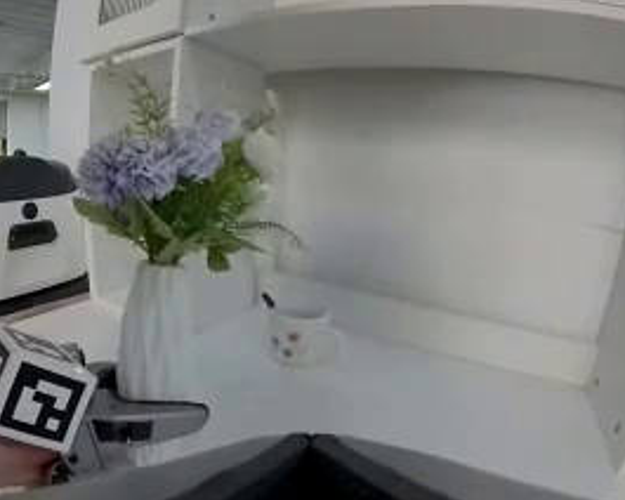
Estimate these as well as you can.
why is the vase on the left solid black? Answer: It isn't black, the vase is white.
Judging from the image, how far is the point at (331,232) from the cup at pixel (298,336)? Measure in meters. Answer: 0.271m
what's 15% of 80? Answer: 15% of 80 is 12.
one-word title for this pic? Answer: Shelf
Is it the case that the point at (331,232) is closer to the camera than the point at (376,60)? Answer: nope
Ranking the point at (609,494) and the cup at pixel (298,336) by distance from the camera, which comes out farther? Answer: the cup at pixel (298,336)
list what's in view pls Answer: A vase of flowers, a mug with something dark sticking out of it, white shelving, a cube with a black and white marker, and parts of a gripper.
